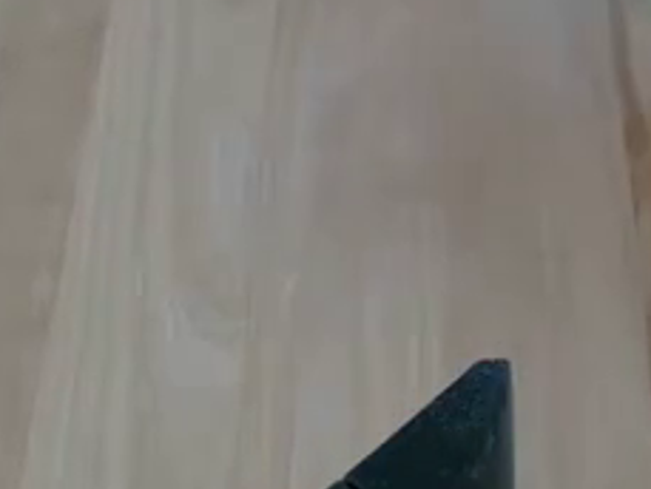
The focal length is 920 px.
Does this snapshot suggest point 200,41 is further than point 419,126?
Yes

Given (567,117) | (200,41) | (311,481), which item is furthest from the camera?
(200,41)

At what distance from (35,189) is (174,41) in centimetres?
5.3

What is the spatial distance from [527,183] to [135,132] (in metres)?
0.101

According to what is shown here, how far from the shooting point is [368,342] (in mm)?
213

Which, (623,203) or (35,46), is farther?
(35,46)

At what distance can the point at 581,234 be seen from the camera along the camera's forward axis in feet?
0.702

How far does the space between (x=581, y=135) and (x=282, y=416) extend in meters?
0.099

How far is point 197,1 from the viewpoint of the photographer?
267 millimetres

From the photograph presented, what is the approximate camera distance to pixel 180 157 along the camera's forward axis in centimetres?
24.4

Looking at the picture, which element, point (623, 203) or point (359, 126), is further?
point (359, 126)

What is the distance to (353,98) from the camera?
0.798 ft

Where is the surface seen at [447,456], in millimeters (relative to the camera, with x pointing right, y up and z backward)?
(11, -18, -79)

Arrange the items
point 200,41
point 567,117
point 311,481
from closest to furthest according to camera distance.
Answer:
point 311,481 < point 567,117 < point 200,41

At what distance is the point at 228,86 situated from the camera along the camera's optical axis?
0.252 metres

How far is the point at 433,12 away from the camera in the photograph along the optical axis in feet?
0.823

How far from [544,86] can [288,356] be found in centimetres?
9.4

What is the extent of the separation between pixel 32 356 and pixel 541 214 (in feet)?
0.397

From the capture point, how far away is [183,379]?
0.716 feet

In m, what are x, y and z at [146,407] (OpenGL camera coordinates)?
(-0.038, -0.036, -0.217)

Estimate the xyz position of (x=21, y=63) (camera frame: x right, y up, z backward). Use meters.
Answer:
(-0.078, 0.048, -0.267)

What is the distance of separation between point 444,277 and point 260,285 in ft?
0.142

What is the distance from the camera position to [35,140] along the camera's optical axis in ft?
0.837
